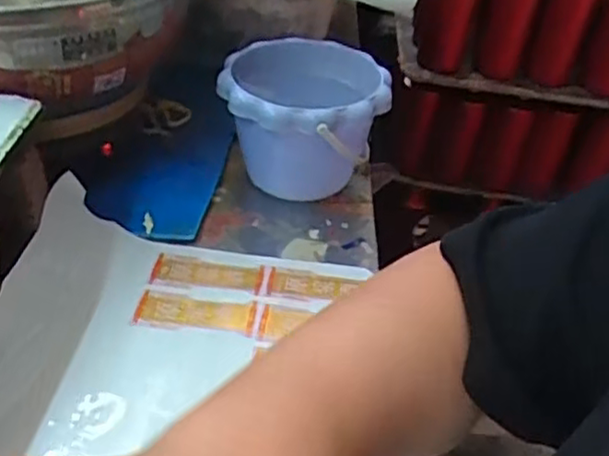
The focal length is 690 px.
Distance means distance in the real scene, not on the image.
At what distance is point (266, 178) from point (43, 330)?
25.9 centimetres

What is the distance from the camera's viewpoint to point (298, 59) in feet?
2.14

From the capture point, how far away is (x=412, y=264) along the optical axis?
0.34 m

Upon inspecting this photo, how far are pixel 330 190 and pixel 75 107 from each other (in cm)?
24.9

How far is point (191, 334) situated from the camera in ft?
1.67

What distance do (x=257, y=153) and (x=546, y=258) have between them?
0.36m

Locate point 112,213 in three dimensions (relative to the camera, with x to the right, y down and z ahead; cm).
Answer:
(-16.4, -1.3, 58.8)

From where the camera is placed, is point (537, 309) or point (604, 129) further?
point (604, 129)

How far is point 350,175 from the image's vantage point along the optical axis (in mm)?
647

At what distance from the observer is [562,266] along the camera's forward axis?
29.7 cm

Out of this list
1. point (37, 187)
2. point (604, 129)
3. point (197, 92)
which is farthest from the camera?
point (604, 129)

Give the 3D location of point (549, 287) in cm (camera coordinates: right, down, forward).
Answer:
(10.6, 2.6, 29.8)

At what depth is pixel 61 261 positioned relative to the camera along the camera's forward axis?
1.688ft

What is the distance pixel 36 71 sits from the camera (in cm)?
49.1

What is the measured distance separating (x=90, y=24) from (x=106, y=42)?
0.100ft

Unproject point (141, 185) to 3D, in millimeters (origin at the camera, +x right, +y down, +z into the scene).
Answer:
(-149, -39, 626)

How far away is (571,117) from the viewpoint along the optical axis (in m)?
1.28

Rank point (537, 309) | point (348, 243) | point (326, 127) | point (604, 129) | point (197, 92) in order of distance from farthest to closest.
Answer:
point (604, 129) > point (197, 92) > point (348, 243) > point (326, 127) > point (537, 309)

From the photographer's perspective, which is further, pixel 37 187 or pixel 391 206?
pixel 391 206

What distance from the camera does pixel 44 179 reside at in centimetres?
49.6

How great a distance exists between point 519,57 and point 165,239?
1.05 m

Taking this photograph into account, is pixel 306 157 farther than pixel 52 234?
Yes

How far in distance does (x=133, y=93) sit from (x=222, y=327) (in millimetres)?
224
